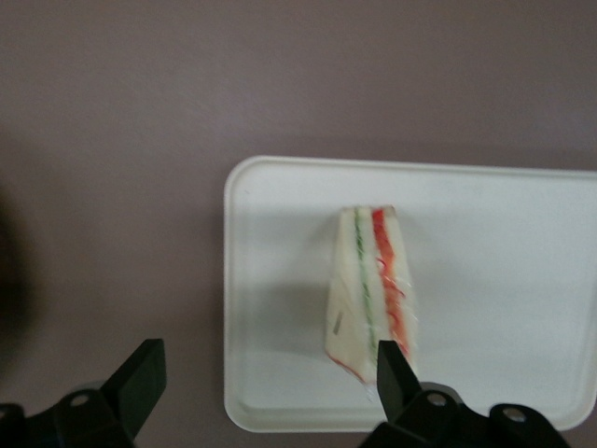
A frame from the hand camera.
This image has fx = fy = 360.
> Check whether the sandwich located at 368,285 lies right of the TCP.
Yep
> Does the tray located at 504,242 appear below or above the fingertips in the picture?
Above
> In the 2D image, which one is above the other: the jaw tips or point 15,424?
The jaw tips
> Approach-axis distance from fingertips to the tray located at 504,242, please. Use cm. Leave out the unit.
18.2
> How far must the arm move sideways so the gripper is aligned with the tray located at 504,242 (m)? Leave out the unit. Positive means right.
+0.207
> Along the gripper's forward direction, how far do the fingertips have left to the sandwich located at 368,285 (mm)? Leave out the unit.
115
